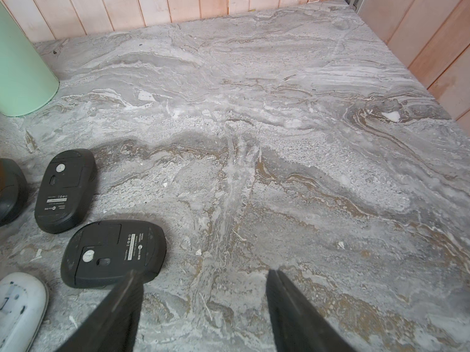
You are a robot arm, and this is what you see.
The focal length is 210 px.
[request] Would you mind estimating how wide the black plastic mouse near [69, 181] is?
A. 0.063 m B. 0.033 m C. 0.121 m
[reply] A
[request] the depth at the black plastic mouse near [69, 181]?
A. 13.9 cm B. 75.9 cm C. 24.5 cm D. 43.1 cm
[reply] C
